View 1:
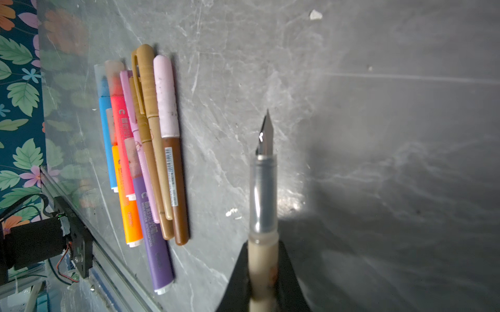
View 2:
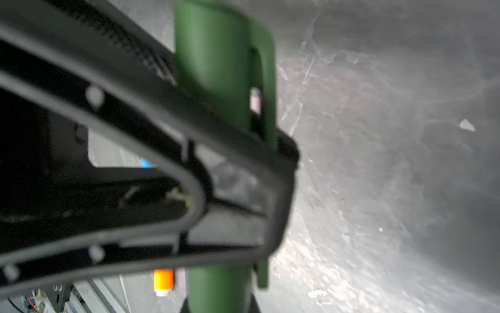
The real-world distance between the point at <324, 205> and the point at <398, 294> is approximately 53 millimeters.
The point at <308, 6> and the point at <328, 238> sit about 134 millimeters from each other.
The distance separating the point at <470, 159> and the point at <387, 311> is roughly 80 millimeters.
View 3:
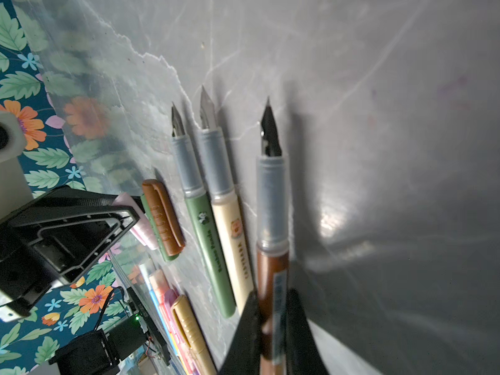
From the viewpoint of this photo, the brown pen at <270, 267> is 73 millimeters away.
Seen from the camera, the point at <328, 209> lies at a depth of 68 millimeters.
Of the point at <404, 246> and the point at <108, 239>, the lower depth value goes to the point at <404, 246>.
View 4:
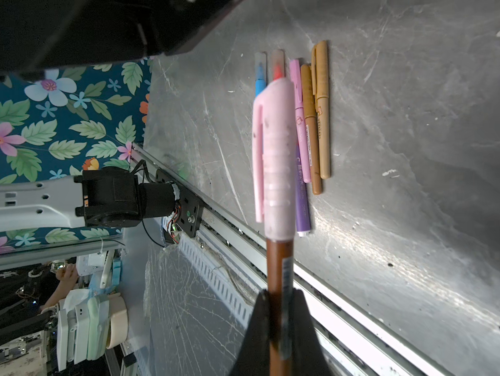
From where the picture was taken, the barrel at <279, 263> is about 82 millimeters away.
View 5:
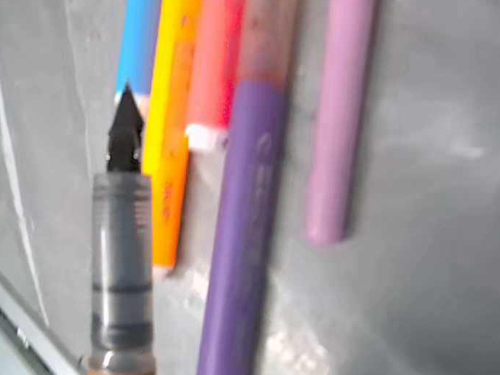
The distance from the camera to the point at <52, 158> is 205 millimeters.
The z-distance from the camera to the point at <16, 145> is 217 millimeters.
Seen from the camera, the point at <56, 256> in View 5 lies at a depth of 198 millimeters.
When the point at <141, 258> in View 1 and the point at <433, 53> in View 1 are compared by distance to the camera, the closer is the point at <433, 53> in View 1.
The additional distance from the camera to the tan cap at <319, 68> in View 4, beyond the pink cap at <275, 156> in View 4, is 135 millimeters.
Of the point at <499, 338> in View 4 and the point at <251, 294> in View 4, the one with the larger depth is the point at <251, 294> in View 4.
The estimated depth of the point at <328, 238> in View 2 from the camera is 184 millimeters.
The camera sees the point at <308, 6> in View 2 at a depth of 193 millimeters.
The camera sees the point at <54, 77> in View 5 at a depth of 209 millimeters.
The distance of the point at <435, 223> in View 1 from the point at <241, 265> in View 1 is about 75 millimeters.
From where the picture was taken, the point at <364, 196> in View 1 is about 76 millimeters away.
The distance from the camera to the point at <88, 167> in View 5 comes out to 195 millimeters.
